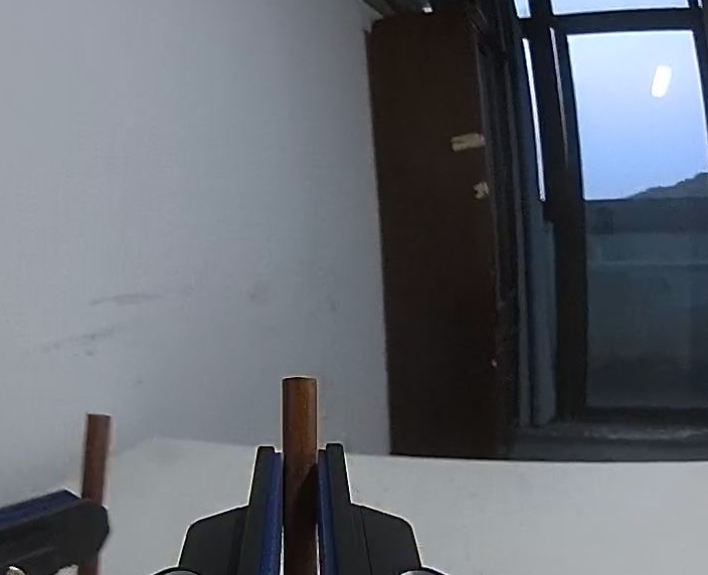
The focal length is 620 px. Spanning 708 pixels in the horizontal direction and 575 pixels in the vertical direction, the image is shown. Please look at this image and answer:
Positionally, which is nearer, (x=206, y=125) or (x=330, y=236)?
(x=206, y=125)

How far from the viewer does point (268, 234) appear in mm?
1574

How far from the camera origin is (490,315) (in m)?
2.150

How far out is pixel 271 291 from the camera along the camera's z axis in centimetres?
157.5

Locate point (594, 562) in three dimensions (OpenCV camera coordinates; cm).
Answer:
(24.4, 26.8, 53.8)

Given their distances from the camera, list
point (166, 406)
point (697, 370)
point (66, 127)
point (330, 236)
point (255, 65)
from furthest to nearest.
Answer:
1. point (697, 370)
2. point (330, 236)
3. point (255, 65)
4. point (166, 406)
5. point (66, 127)

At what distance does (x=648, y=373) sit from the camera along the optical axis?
9.190ft

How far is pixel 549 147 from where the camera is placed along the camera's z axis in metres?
2.872

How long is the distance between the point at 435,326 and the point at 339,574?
7.105ft

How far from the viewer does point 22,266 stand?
34.86 inches

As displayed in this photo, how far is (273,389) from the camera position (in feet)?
5.144

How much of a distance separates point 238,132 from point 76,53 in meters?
0.528

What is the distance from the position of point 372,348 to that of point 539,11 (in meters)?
1.933

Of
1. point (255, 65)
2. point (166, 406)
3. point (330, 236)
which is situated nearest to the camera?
point (166, 406)

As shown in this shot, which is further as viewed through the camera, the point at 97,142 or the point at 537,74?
the point at 537,74

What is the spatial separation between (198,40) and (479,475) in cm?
111.3

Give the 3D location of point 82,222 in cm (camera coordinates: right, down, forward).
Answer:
(-47.2, -11.9, 100.9)

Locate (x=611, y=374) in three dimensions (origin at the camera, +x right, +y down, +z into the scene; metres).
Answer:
(1.292, 0.416, 2.881)

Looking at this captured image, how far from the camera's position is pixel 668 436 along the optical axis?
2.560 metres

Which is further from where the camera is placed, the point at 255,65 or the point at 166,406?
the point at 255,65

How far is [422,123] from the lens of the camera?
2.171 meters

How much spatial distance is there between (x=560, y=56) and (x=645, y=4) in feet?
1.756

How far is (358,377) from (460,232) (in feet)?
2.027
